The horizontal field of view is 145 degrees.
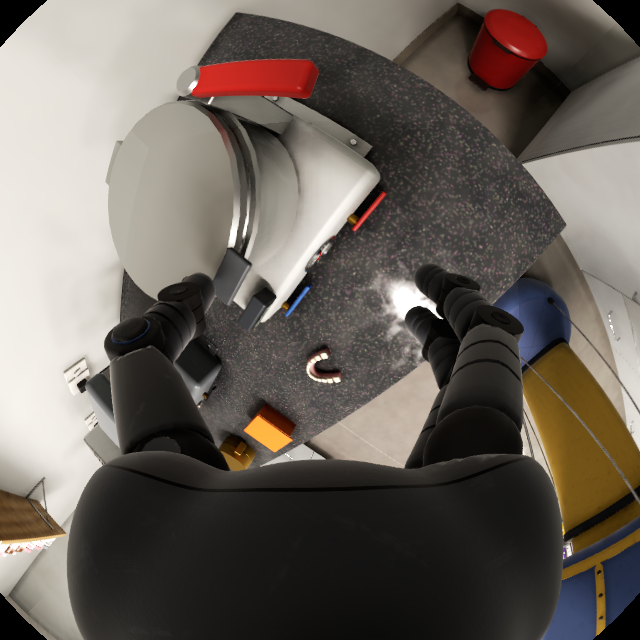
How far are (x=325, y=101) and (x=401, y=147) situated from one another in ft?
0.378

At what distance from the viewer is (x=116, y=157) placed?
15.1 cm

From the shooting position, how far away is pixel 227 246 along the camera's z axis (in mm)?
158

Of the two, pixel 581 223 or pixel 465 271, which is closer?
pixel 465 271

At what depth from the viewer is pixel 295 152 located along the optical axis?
22.0 cm

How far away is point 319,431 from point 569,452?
33.49 inches

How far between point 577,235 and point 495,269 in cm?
86.9

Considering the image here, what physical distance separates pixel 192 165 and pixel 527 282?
124.5 centimetres

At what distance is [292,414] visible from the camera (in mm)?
498

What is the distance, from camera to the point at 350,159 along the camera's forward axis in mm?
209

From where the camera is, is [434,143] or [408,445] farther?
[408,445]

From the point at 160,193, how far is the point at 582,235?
118.6cm

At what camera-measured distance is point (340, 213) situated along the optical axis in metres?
0.240

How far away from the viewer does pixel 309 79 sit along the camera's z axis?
8.6cm

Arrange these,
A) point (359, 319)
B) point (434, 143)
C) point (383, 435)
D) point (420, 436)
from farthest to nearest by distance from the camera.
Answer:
point (383, 435) > point (359, 319) > point (434, 143) > point (420, 436)

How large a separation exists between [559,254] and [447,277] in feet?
4.389

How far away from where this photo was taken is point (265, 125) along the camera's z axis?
181 mm

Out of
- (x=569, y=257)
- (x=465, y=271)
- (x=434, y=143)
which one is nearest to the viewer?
(x=434, y=143)

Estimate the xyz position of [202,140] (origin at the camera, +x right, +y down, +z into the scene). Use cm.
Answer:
(-7.9, -12.1, 12.8)

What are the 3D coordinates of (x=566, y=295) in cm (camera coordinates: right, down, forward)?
(128.7, -12.8, 87.2)

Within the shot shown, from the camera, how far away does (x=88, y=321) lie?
458mm

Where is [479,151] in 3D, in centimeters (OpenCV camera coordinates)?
(19.0, -20.0, 21.2)

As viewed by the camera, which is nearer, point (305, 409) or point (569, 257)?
point (305, 409)
